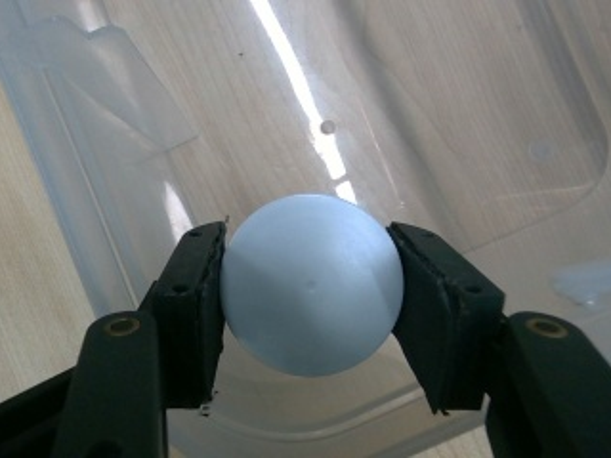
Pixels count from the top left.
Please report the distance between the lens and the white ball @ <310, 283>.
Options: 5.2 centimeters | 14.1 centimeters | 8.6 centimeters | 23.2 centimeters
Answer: 8.6 centimeters
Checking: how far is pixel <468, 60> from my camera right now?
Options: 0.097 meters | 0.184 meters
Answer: 0.184 meters
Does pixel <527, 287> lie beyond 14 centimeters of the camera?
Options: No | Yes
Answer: Yes
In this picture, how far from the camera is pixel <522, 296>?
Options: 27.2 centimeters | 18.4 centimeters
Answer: 18.4 centimeters
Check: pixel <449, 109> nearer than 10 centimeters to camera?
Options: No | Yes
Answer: No
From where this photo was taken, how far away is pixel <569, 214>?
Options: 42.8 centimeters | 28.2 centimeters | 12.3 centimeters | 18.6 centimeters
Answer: 18.6 centimeters
